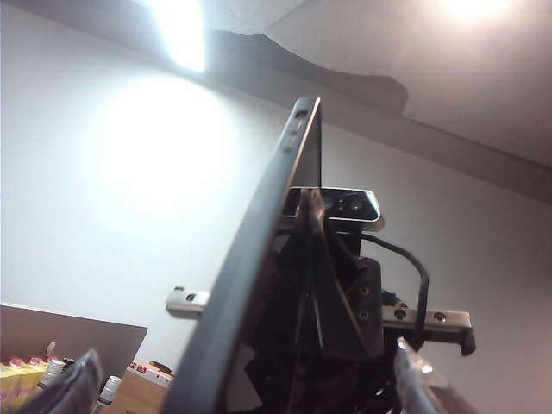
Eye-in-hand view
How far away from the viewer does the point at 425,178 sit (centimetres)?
approx. 214.2 centimetres
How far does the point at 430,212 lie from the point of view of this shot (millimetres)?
approx. 2097 millimetres
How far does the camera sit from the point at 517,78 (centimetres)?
approx. 158.8 centimetres
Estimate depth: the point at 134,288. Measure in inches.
approx. 84.2 inches
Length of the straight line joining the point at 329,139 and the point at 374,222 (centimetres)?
approx. 198.3 centimetres
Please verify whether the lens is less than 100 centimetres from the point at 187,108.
no
